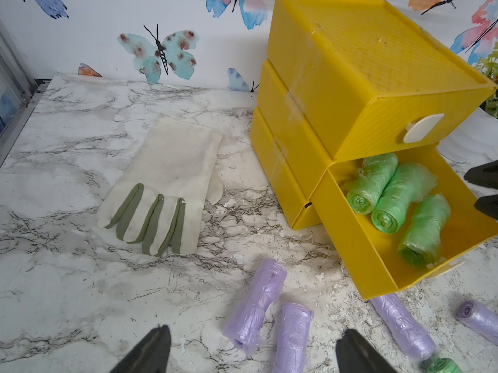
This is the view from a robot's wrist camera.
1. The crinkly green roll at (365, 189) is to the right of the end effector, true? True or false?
True.
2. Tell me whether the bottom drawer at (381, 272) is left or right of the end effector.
right
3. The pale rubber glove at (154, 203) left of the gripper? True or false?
True.
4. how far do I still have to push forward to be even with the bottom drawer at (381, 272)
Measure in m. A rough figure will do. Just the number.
0.12
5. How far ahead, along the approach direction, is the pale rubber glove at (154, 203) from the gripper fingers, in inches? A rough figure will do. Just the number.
10
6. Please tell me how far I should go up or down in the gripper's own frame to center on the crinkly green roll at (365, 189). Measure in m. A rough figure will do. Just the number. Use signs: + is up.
-0.02
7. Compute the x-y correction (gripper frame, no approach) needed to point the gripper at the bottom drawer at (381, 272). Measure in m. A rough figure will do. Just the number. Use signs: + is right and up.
[0.13, -0.07]
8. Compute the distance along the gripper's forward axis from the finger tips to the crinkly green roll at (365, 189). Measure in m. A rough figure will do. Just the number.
0.20
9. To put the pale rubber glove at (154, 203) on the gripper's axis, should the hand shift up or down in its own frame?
down
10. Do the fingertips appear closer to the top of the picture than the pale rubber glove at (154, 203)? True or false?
False.
